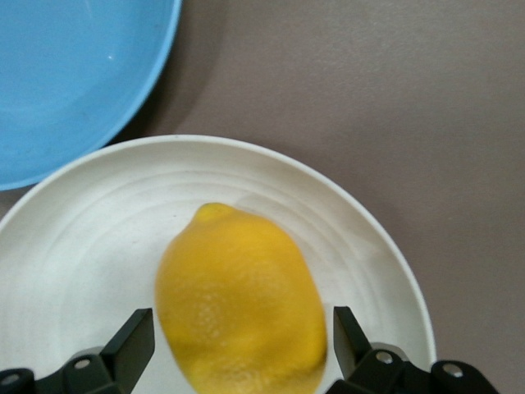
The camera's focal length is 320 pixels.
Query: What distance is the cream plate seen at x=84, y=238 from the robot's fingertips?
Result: ~8.9 centimeters
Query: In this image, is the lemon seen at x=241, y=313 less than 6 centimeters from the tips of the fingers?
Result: Yes
